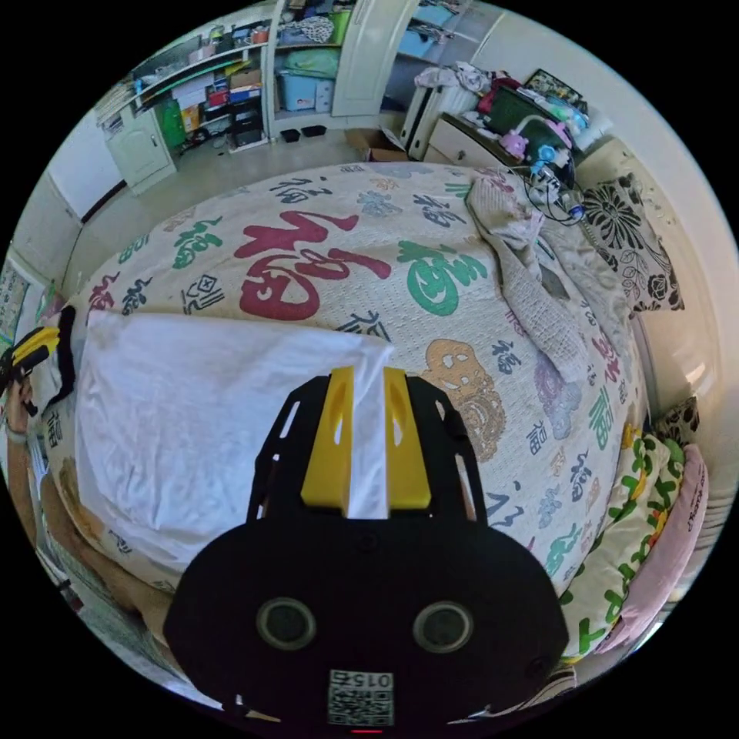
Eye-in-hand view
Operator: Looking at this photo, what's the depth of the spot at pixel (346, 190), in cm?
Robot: 29.7 cm
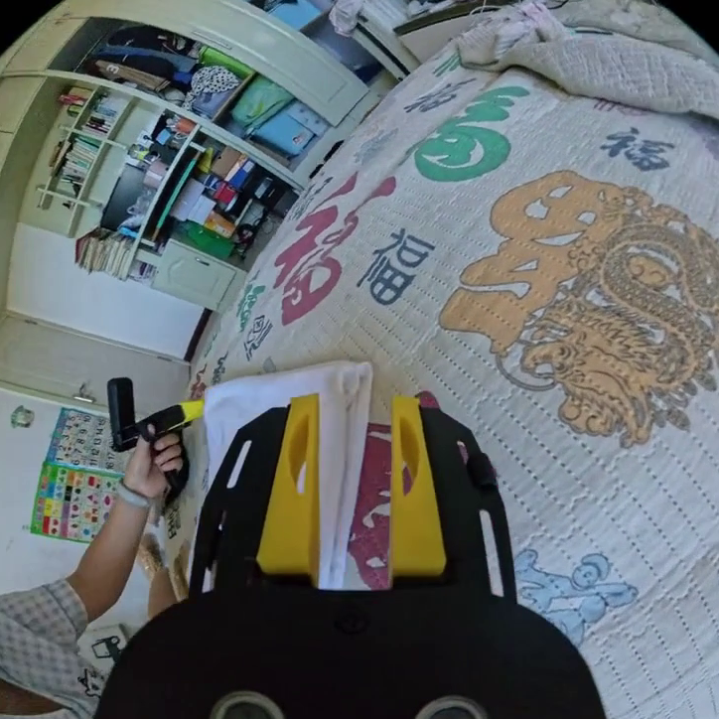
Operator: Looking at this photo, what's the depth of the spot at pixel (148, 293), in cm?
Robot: 194.2 cm
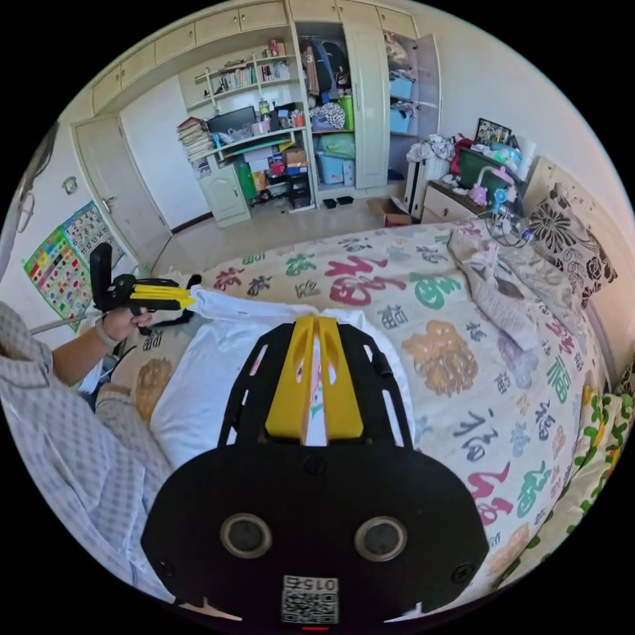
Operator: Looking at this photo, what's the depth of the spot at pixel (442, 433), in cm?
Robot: 24.4 cm
